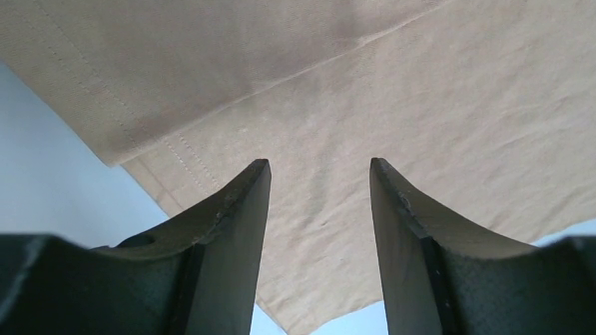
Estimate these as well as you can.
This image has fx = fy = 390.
Right now, the tan cloth near 440,26 is 79 mm from the gripper tips.
